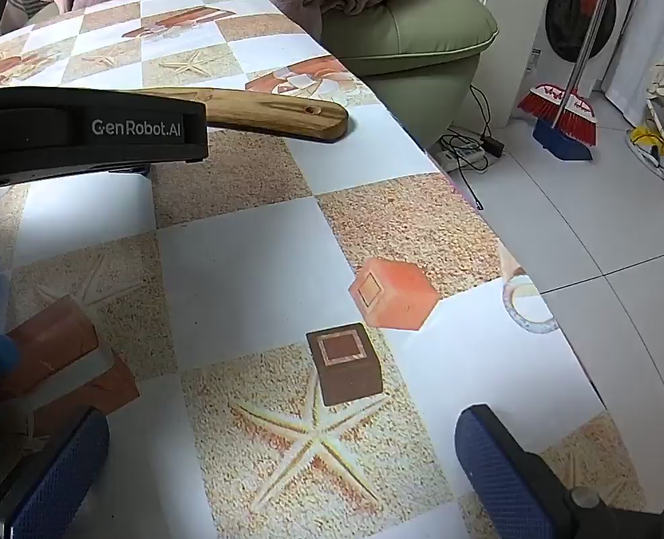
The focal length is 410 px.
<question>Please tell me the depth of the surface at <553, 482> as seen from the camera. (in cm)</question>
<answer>about 7.1 cm</answer>
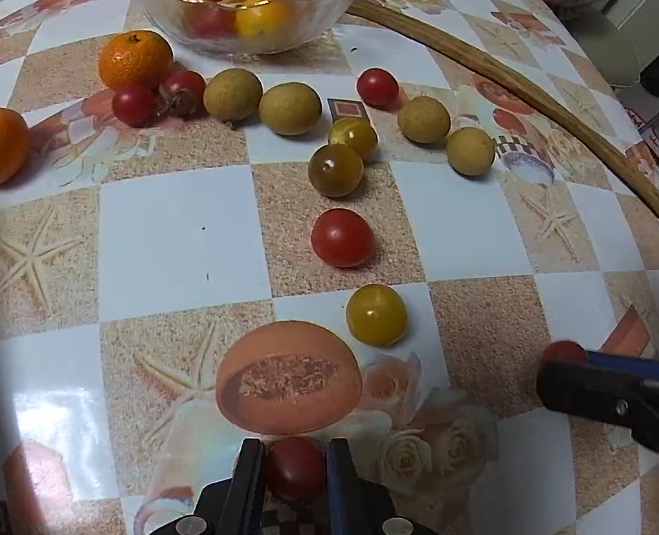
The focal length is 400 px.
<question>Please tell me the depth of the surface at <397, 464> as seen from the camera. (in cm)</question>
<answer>about 13.3 cm</answer>
